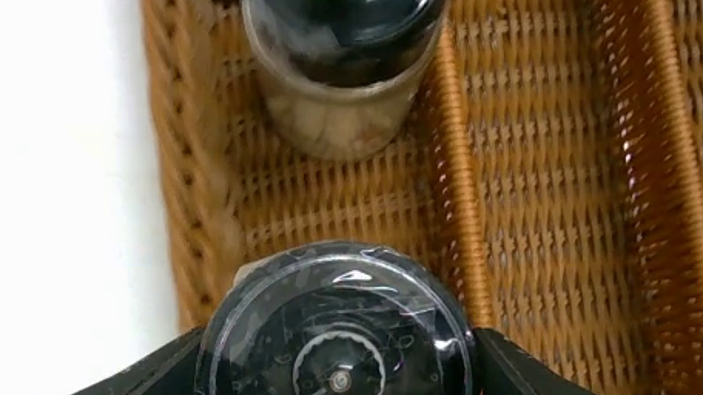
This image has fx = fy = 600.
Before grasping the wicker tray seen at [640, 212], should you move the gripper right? yes
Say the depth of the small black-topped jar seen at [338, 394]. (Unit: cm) 12.4
